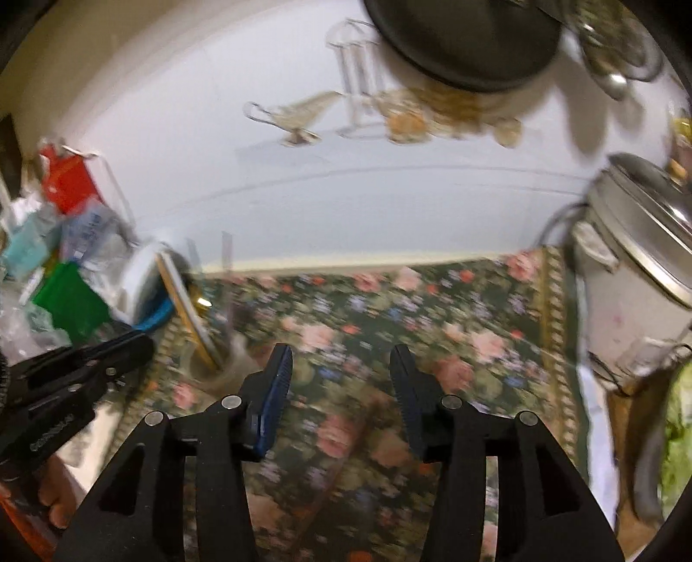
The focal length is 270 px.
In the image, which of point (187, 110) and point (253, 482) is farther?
point (187, 110)

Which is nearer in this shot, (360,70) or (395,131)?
(360,70)

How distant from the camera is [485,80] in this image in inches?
7.34

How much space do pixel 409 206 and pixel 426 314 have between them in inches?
6.55

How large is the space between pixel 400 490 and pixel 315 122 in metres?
0.460

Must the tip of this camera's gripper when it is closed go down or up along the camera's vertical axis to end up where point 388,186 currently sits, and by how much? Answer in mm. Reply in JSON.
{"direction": "up", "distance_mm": 177}

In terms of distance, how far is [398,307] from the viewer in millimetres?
421

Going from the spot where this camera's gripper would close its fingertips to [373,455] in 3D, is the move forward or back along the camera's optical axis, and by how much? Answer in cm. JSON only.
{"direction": "forward", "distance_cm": 14.0}

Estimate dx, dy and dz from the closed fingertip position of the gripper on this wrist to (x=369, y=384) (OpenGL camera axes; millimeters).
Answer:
(40, -95, -209)

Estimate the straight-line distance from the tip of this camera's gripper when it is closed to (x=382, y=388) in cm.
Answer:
23.1

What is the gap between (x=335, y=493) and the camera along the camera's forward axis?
0.241 m

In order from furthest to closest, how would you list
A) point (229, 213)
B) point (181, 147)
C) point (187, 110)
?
point (229, 213), point (181, 147), point (187, 110)

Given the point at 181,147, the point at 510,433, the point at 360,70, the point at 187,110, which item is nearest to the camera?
the point at 510,433

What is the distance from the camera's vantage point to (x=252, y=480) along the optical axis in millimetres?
262

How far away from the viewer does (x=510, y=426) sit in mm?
63

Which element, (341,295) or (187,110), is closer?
(187,110)

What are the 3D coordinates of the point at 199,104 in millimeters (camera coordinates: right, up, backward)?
(-203, 267, -285)

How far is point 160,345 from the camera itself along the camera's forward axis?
0.453m

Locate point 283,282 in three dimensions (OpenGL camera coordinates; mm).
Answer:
(-103, 8, -499)

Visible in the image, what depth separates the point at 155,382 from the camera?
0.389 metres

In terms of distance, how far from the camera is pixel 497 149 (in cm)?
27.8

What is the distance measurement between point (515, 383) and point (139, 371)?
65.5 cm

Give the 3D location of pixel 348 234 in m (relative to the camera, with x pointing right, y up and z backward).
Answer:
(0.017, 0.083, -0.427)

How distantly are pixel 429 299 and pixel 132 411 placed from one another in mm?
578

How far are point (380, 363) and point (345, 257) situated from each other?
19.4 cm

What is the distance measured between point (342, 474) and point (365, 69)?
18.93 inches

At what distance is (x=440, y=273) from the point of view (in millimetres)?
405
